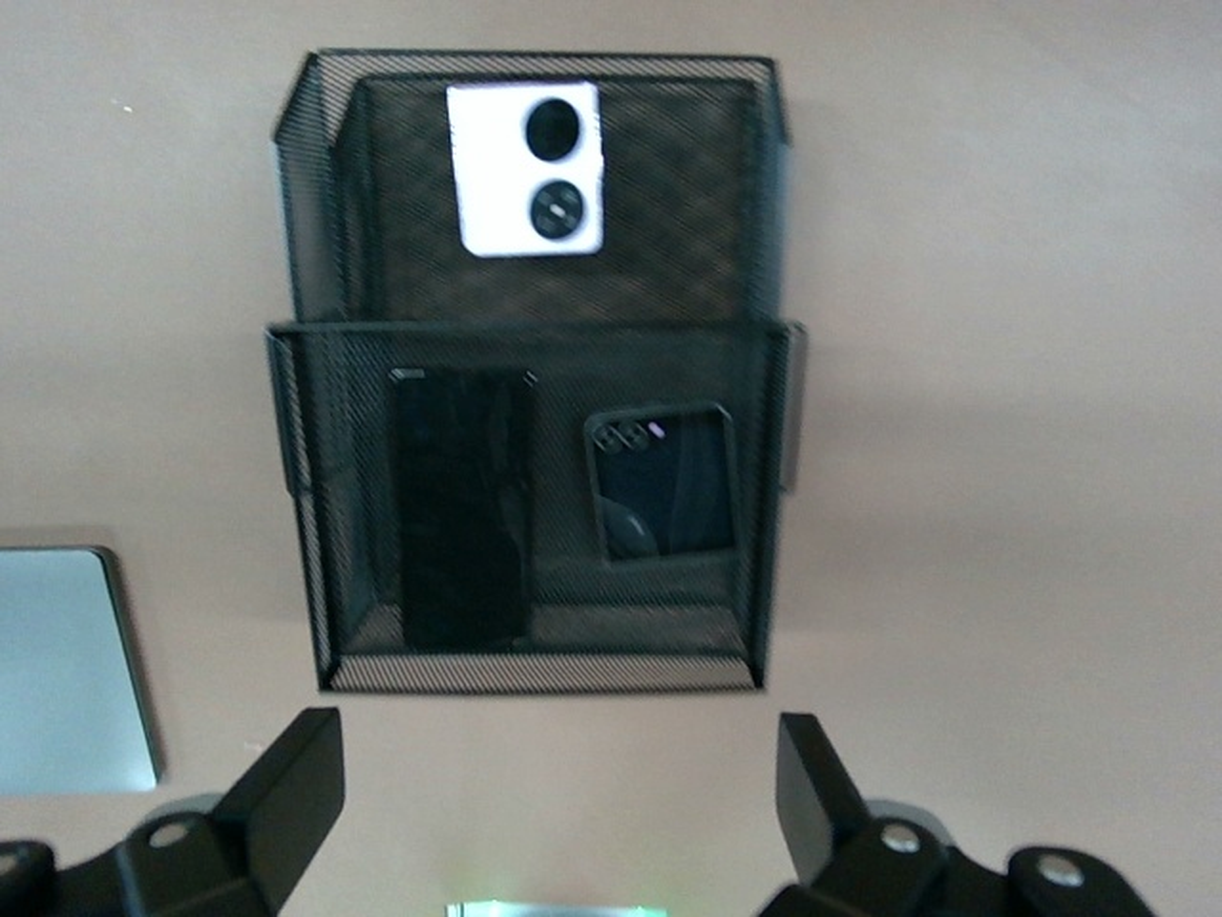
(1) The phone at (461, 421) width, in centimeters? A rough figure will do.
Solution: approx. 7 cm
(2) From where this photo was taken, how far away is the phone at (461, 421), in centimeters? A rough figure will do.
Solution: approx. 38 cm
